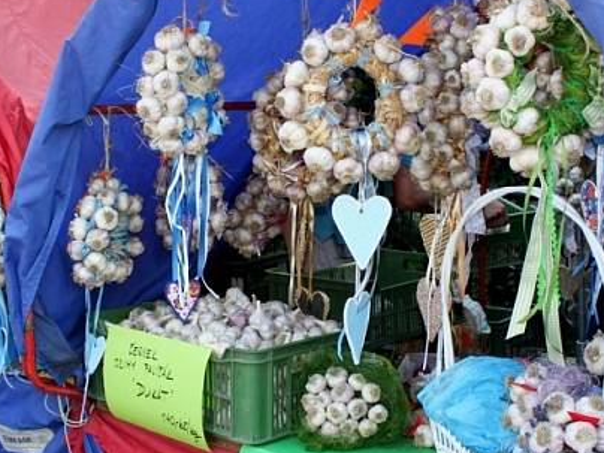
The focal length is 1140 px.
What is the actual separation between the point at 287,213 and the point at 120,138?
0.81 meters

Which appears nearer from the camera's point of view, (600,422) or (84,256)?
(600,422)

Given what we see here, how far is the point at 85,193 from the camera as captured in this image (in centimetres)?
357

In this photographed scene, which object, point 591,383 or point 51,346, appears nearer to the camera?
point 591,383

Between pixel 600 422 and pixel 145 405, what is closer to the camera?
pixel 600 422

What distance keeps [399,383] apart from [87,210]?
42.9 inches

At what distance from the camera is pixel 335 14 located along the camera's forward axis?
4.19 m

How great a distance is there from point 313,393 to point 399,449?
0.27 meters

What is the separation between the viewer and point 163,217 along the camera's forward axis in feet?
12.6

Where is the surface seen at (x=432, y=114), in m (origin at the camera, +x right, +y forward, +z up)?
(0.34, 3.02, 0.30)

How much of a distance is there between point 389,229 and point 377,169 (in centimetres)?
189

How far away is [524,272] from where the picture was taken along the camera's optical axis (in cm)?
272

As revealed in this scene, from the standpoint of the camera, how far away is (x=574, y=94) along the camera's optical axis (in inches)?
98.9

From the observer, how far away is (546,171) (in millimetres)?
2580

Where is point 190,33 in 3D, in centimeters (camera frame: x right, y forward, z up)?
(-32, 325, 56)

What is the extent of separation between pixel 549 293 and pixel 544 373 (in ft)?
0.69

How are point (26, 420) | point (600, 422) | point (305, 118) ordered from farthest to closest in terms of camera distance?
1. point (26, 420)
2. point (305, 118)
3. point (600, 422)

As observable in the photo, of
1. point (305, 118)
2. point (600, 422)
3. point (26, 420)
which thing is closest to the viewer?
point (600, 422)

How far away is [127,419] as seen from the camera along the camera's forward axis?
3.35m

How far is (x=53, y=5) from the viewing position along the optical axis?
4242 mm

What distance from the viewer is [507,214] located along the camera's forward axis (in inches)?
183

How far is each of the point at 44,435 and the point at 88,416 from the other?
0.23 meters

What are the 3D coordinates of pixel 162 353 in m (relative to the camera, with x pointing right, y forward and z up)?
(-0.40, 3.20, -0.36)
